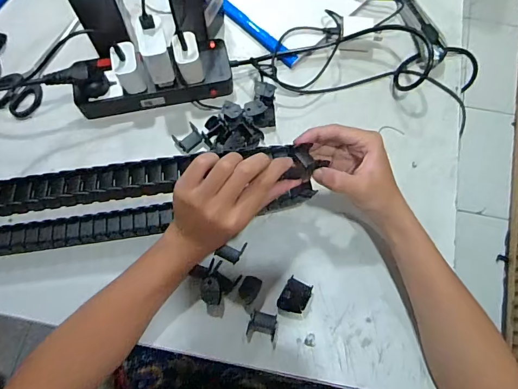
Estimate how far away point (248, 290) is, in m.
0.428
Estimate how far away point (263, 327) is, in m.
0.407
